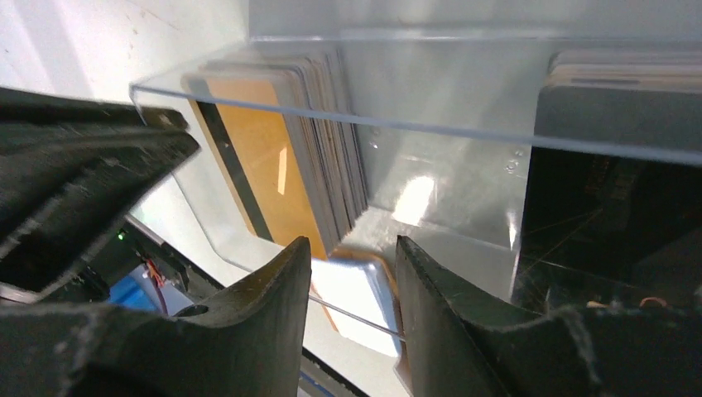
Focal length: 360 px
From the camera's point of view, is pixel <632, 211> or pixel <275, 233> farther away?
=> Pixel <275, 233>
Range to pixel <135, 141>?
=> 0.135m
How far off is pixel <265, 185> from whoever took this picture?
=> 0.159m
